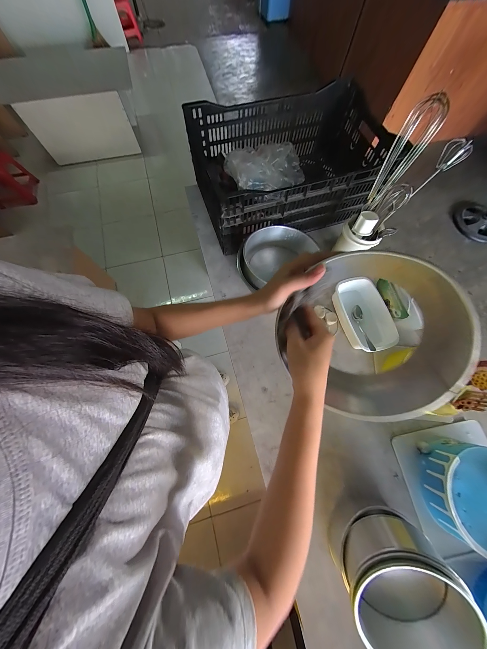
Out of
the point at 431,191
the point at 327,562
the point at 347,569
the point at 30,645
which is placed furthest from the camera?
the point at 431,191

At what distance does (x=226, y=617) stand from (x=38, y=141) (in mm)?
2674

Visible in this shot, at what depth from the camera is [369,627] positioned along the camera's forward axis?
38.7cm

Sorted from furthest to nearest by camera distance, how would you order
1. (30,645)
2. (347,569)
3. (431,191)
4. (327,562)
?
(431,191)
(327,562)
(347,569)
(30,645)

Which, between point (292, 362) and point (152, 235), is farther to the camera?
point (152, 235)

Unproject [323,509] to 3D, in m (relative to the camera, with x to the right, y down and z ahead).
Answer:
(0.201, 0.462, 0.514)

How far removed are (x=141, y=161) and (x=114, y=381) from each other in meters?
2.29

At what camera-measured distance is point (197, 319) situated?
1.094ft

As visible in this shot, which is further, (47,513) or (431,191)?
(431,191)

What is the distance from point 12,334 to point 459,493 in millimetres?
805

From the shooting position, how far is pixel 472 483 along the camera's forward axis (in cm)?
46.9

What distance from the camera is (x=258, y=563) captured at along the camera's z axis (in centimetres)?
20.8

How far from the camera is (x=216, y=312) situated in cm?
32.2

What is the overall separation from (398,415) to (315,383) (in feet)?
0.40

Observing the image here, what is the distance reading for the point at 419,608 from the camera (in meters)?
0.39

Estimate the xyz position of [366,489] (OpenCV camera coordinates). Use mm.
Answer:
(314, 418, 522)

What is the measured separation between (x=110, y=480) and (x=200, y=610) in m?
0.13

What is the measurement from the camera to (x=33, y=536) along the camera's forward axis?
11.6 centimetres

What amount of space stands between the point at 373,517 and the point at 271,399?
31.4cm

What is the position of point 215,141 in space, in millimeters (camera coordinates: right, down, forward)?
(-101, -659, 740)

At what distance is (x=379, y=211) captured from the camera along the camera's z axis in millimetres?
577

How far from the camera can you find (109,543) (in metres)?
0.15

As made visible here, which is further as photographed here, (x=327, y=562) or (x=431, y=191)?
(x=431, y=191)
